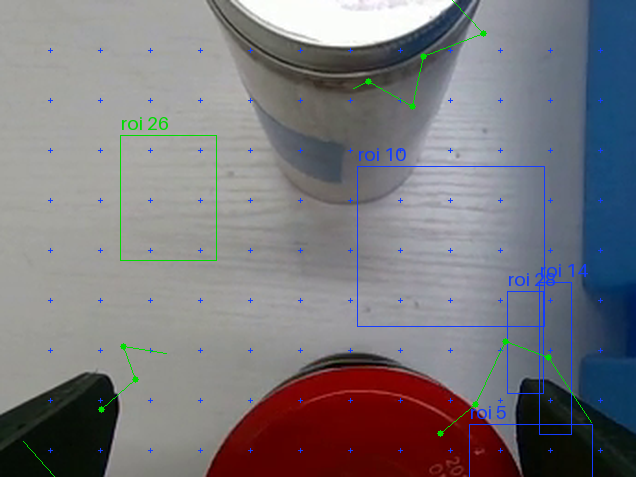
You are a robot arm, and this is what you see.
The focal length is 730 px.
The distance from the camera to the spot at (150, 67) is 29 centimeters.
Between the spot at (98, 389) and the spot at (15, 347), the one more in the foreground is the spot at (98, 389).
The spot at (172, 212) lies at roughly 28 centimeters from the camera.
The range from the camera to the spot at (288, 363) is 27 centimeters.
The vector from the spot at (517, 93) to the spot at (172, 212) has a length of 14 centimeters.
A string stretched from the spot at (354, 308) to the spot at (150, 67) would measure 12 centimeters.
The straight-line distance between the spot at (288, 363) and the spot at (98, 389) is 13 centimeters.
